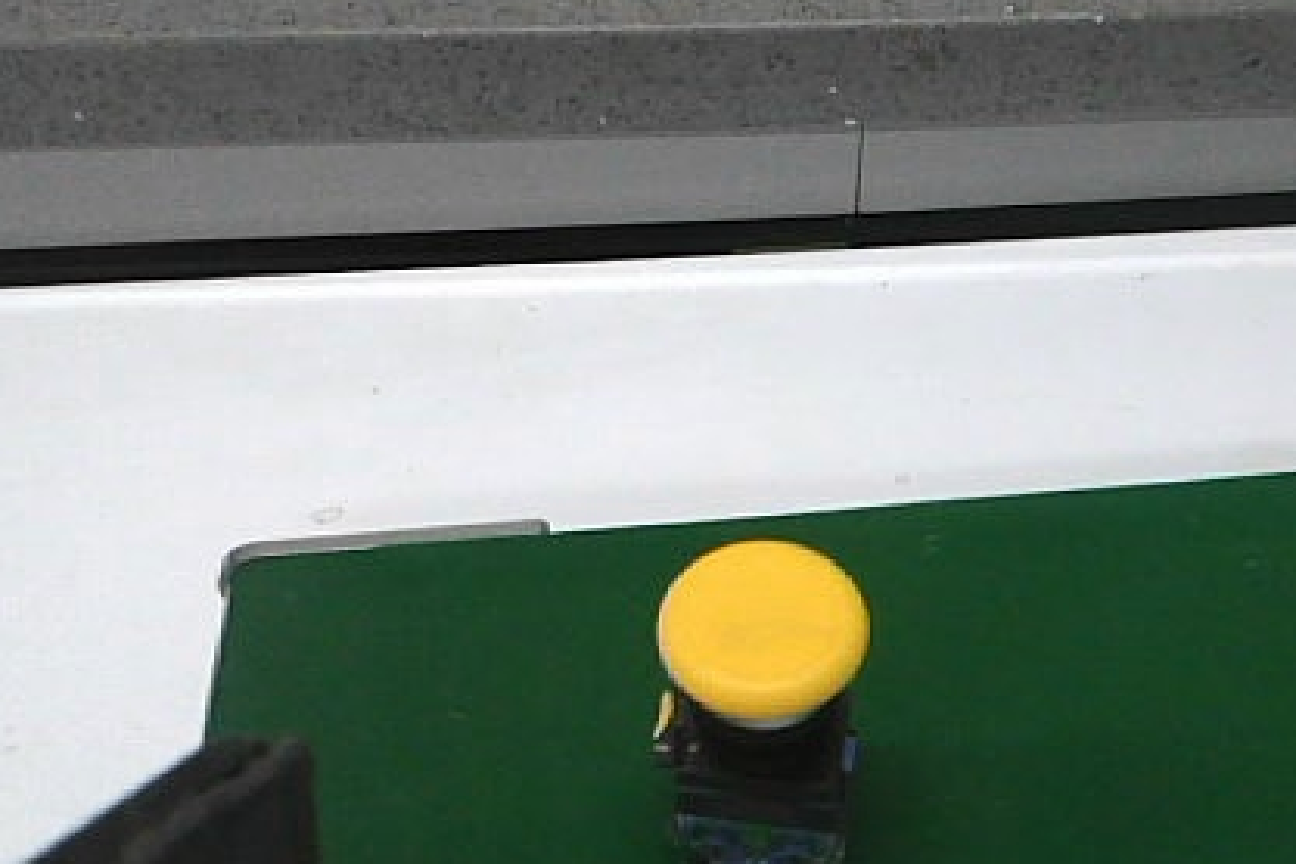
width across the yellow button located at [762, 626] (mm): 36
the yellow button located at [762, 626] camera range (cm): 26.9
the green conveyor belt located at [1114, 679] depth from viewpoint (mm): 354
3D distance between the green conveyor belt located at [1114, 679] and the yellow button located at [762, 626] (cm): 11.8
